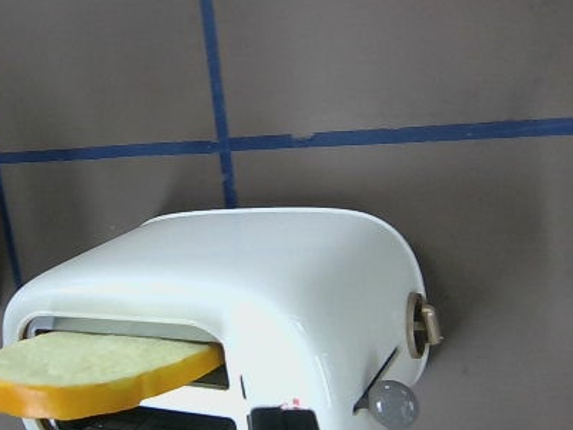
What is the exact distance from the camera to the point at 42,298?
0.371 m

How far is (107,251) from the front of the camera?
418 mm

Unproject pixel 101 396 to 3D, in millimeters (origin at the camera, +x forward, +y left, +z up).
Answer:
(283, 80, -79)

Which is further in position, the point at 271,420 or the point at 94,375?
the point at 94,375

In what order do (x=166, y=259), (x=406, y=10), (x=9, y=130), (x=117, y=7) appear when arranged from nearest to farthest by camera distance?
(x=166, y=259), (x=406, y=10), (x=117, y=7), (x=9, y=130)

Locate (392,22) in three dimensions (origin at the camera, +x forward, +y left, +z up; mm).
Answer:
(412, -65, 120)

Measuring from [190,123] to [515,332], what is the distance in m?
0.267

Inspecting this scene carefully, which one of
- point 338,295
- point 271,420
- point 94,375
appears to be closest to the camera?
point 271,420

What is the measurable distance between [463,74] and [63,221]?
35.5cm

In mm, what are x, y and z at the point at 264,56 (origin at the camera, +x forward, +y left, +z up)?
(451, 15, 109)

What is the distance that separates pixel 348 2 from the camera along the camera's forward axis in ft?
1.377

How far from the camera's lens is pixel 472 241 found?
0.428 meters

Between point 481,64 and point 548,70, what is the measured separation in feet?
0.120

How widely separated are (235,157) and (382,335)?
0.184 meters

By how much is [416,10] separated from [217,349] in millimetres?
234

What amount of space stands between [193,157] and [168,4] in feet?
0.368

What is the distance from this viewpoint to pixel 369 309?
1.165ft

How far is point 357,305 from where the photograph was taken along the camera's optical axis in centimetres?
34.6

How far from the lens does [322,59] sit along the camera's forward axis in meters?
0.436

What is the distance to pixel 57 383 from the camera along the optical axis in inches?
11.11

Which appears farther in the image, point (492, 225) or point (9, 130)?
point (9, 130)

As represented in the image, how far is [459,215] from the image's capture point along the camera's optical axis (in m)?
0.427

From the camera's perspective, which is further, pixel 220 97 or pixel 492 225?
pixel 220 97
